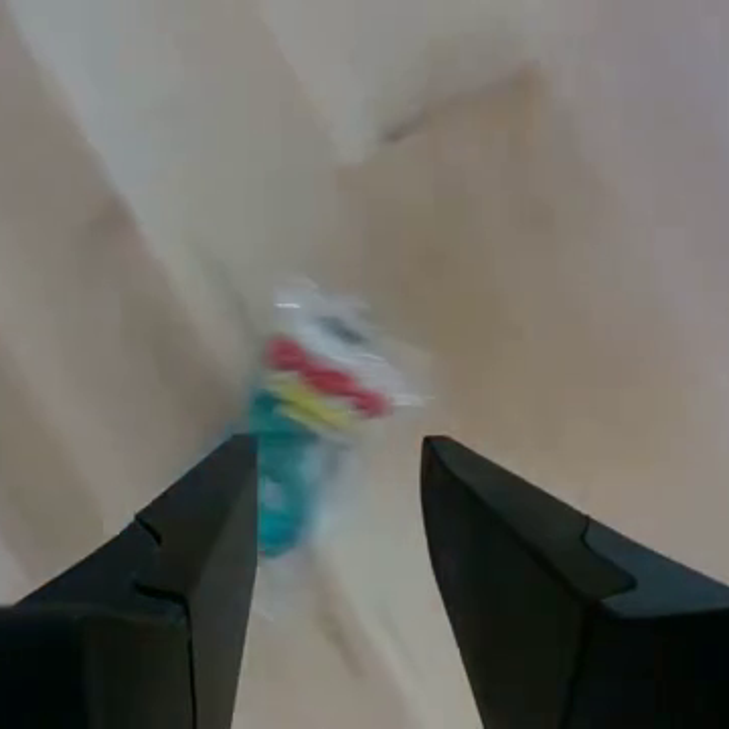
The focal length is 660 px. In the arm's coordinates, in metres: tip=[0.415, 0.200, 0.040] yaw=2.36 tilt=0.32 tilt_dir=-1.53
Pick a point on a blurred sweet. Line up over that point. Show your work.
Blurred sweet: at (308, 414)
Spot straight below the gripper: (382, 424)
Offset right in the image ≈ -0.014 m
Offset up in the image ≈ 0.003 m
Image right, in the arm's axes = (cos(yaw), sin(yaw)) = (cos(2.36), sin(2.36)) = (-0.710, 0.704)
Image up, in the arm's axes = (-sin(yaw), cos(yaw)) = (-0.704, -0.710)
Move = offset right * image right + offset up * image up = -0.014 * (-0.710, 0.704) + 0.003 * (-0.704, -0.710) = (0.008, -0.012) m
Target = tip + move = (0.415, 0.200) + (0.008, -0.012) = (0.423, 0.188) m
Distance to move = sqrt(0.008^2 + (-0.012)^2) = 0.014 m
Lined up to begin with (within 0.02 m)? 0.014 < 0.02, so yes
